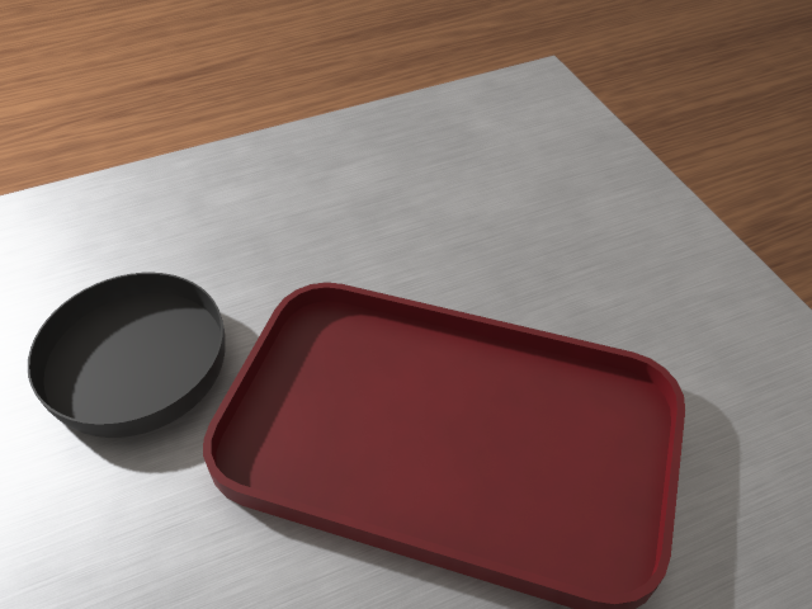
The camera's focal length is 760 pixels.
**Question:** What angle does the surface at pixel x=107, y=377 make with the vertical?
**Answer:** about 90°

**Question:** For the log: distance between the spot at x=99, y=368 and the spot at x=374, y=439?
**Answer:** about 16.7 cm

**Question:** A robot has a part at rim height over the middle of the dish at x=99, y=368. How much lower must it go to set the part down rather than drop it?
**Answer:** about 1.6 cm

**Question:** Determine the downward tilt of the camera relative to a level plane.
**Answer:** about 49°

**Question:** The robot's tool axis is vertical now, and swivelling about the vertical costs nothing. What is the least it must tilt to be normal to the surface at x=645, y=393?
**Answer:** about 0°

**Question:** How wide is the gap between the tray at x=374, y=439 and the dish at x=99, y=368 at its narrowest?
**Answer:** about 1.5 cm

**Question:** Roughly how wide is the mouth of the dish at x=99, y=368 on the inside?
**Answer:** about 10.5 cm

